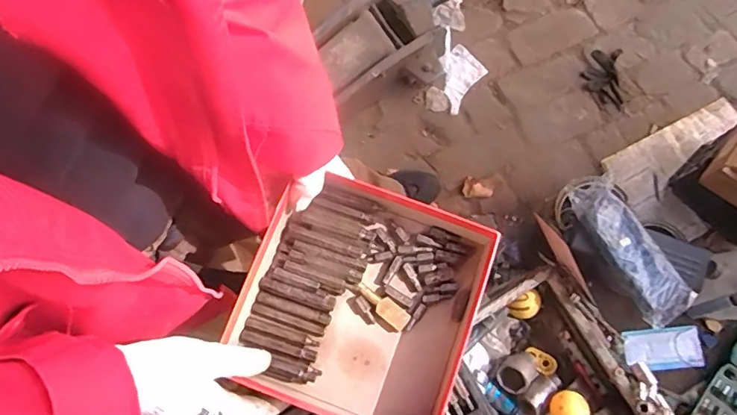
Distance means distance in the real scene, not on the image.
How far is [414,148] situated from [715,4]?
91.1 cm

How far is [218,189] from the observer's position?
0.40 meters

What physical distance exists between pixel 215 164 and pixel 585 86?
4.104 feet

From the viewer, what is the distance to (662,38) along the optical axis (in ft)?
4.58

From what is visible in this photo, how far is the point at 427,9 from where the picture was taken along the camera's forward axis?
1240 millimetres

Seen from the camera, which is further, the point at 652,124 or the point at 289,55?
the point at 652,124

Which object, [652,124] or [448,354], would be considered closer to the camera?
[448,354]

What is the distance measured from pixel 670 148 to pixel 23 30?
143.9 cm

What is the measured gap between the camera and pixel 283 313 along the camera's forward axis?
49.4 cm

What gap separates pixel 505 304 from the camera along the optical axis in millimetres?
567

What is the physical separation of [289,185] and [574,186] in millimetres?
810

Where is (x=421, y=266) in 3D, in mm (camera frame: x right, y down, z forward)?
(51, 57, 507)

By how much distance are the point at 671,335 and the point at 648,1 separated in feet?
2.94

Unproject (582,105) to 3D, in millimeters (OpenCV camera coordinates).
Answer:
(561, -267, 1360)

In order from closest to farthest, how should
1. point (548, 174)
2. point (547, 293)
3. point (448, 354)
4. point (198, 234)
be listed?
1. point (198, 234)
2. point (448, 354)
3. point (547, 293)
4. point (548, 174)

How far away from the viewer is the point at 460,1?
1.41 meters

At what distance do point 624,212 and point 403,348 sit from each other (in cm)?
77.7

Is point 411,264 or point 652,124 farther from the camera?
point 652,124

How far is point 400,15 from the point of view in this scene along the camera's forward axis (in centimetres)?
127.0

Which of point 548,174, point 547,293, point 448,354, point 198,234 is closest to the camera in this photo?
point 198,234

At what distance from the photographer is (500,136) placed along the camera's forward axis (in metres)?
1.36

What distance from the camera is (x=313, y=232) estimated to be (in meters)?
0.50

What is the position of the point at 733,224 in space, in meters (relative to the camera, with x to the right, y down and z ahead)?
(0.886, 0.041, 1.256)
